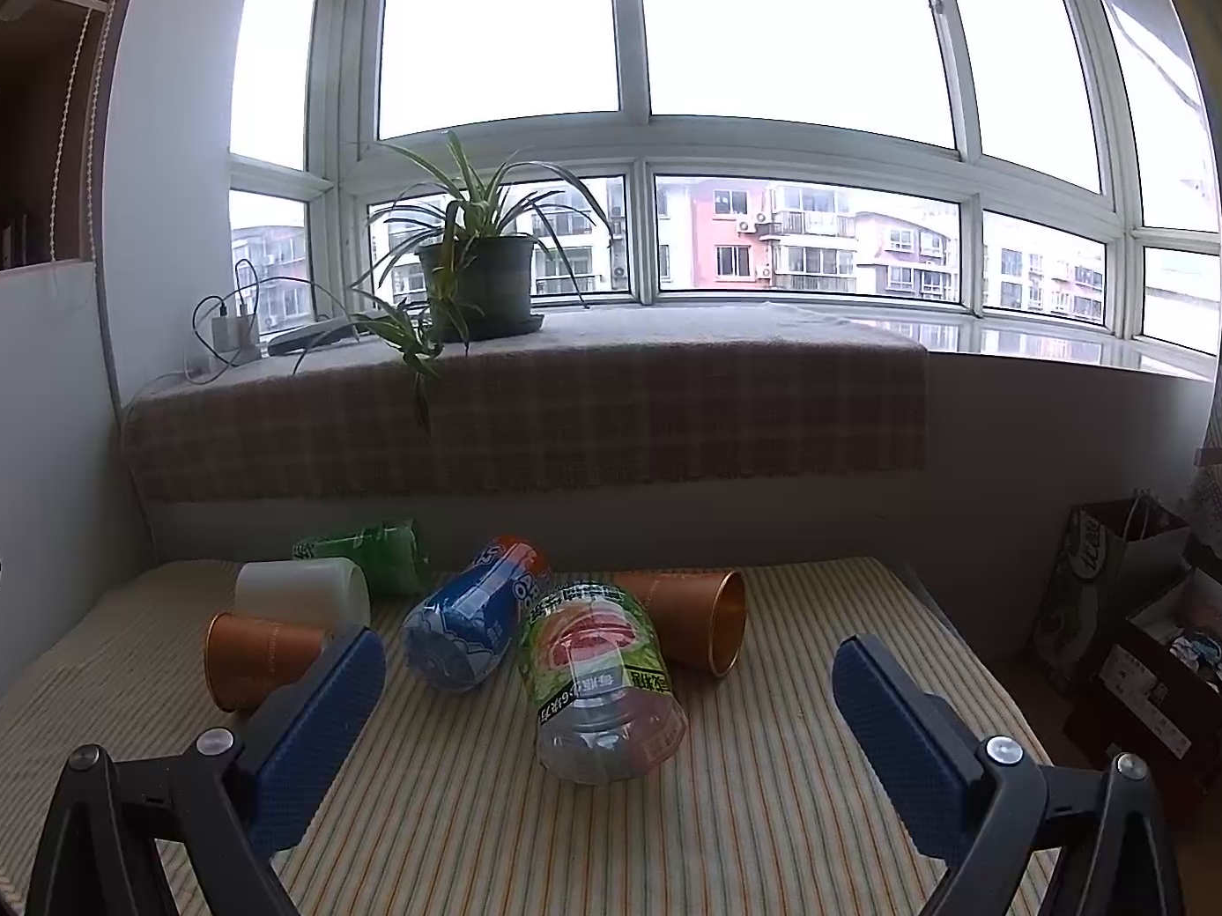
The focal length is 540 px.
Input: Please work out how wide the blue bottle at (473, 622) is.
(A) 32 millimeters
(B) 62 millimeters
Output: (B)
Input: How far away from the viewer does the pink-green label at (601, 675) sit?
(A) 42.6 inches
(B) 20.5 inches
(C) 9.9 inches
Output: (C)
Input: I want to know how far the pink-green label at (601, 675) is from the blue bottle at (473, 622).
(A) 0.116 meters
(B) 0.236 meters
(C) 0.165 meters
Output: (A)
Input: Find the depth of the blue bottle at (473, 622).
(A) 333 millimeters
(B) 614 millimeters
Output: (A)
